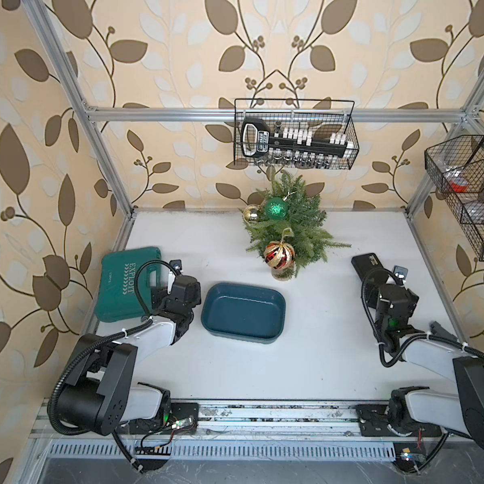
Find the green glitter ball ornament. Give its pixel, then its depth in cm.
(276, 208), 71.8 cm
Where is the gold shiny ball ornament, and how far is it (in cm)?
(252, 213), 79.8 cm
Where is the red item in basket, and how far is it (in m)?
(458, 184), 0.827 m
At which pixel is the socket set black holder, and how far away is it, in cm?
(256, 140), 86.8 cm
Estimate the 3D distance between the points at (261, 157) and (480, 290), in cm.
77.7
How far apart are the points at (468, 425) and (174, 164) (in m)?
1.055
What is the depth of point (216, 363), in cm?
121.0
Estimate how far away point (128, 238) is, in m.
1.160
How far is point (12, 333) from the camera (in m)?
0.680
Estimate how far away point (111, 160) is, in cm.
109.2
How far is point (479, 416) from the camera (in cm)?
43.5
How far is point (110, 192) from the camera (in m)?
1.155
